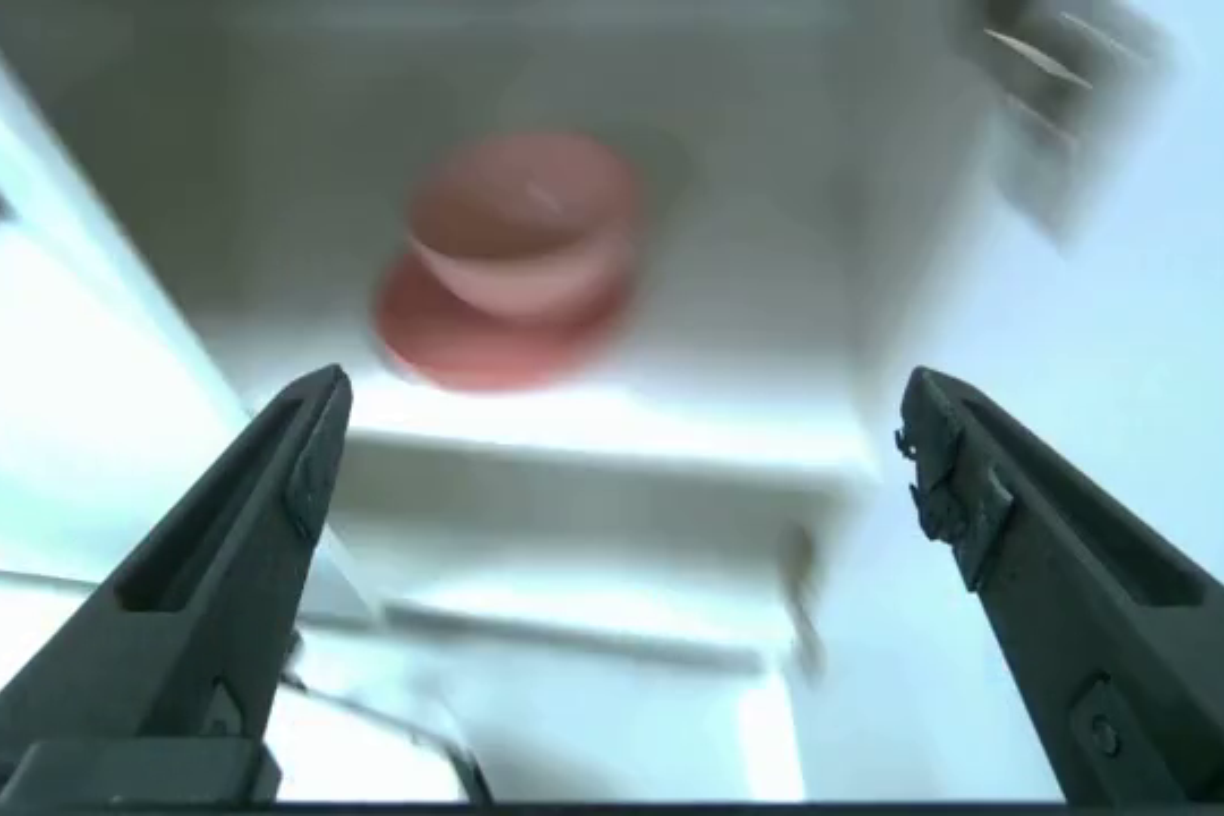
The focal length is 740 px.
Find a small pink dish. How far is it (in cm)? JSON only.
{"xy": [527, 207], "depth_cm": 49.9}
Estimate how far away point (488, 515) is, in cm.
71.1
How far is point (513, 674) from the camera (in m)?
0.741
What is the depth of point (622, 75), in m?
0.633
